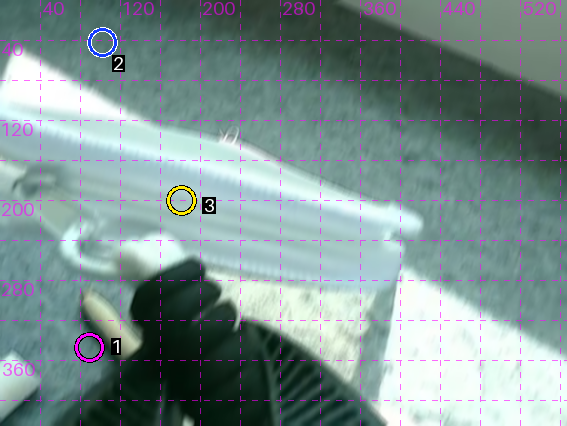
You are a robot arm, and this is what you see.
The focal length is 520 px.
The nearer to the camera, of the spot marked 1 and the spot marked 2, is the spot marked 1.
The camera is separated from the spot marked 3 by 11.6 cm.
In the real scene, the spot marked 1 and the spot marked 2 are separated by 25.2 cm, point to point.
